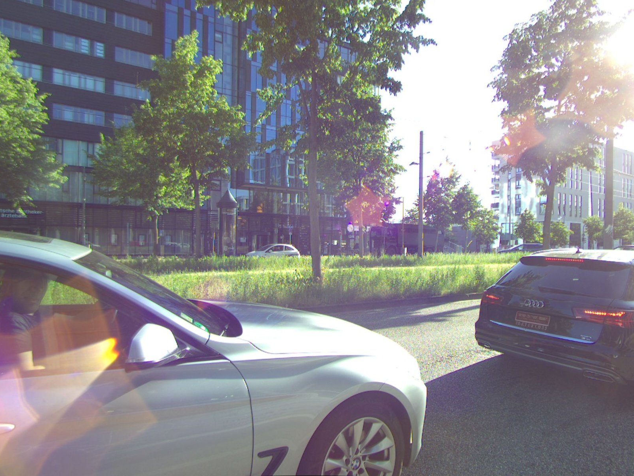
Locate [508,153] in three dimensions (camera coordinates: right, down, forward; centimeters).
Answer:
(715, -302, 1471)

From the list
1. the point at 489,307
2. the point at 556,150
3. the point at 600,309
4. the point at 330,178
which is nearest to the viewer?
the point at 600,309

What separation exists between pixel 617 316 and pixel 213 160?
17.6 m

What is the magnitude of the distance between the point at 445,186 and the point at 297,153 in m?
38.0

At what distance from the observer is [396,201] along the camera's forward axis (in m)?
38.5

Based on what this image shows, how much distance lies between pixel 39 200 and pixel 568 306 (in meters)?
43.0

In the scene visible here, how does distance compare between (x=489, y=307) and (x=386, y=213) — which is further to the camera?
(x=386, y=213)

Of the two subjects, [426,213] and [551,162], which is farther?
[426,213]

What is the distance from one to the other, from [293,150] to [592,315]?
21.1ft

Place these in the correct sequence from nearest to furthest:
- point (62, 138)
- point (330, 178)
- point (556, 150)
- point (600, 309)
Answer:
point (600, 309)
point (556, 150)
point (330, 178)
point (62, 138)

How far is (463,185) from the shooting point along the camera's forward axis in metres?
28.6

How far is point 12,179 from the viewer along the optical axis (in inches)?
934

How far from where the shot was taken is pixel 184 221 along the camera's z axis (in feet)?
142

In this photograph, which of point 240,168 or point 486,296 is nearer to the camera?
point 486,296

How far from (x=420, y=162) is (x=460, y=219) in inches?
199

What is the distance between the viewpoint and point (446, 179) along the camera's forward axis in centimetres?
4330

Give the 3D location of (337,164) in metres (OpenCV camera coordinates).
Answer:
(1.13, -3.89, 21.48)

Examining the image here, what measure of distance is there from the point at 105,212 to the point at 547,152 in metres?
38.6

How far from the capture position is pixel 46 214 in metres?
36.5

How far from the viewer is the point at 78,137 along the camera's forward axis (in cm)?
3780

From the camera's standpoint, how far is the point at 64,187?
122 feet

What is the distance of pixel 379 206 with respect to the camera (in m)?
37.0

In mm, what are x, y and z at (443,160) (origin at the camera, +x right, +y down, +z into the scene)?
(14224, -8385, 44227)
